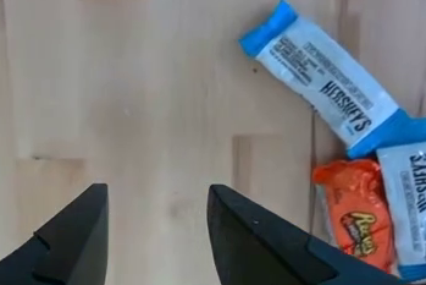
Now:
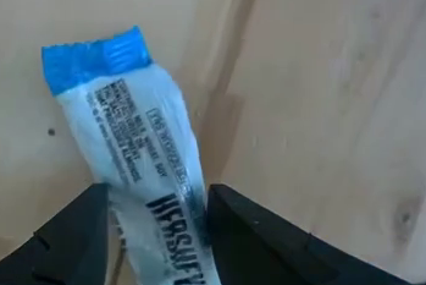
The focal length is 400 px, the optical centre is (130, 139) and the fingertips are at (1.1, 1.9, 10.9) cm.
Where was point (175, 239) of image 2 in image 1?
[341, 101]
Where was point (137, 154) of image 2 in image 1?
[306, 68]
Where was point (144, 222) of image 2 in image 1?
[321, 98]
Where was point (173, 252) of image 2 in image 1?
[343, 107]
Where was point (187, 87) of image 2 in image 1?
[323, 19]
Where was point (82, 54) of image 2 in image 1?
[260, 33]
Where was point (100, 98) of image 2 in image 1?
[276, 49]
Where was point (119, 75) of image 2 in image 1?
[282, 33]
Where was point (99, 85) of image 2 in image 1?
[273, 43]
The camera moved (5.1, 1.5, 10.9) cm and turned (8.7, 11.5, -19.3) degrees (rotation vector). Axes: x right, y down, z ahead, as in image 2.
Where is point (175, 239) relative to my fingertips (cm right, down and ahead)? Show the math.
In image 1: (341, 101)
Lens distortion: too large to triangulate
Depth by eye ≈ 10.3 cm
Right of the camera = (x - centre x) * depth / focal length = (175 - 130) * 10.3 / 400 = 1.2 cm
Down from the camera = (y - centre y) * depth / focal length = (239 - 139) * 10.3 / 400 = 2.6 cm
From the fingertips = (right, down, depth) - fingertips = (1.2, 2.6, 10.3) - (1.1, 1.9, 10.9) = (0.1, 0.7, -0.6) cm
Between the fingers? yes
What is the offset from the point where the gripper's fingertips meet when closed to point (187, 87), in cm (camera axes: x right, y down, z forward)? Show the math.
In image 1: (323, 19)
Lens distortion: too large to triangulate
Depth by eye ≈ 12.1 cm
Right of the camera = (x - centre x) * depth / focal length = (187 - 130) * 12.1 / 400 = 1.7 cm
Down from the camera = (y - centre y) * depth / focal length = (87 - 139) * 12.1 / 400 = -1.6 cm
From the fingertips = (right, down, depth) - fingertips = (1.7, -1.6, 12.1) - (1.1, 1.9, 10.9) = (0.6, -3.5, 1.2) cm
Between the fingers? no
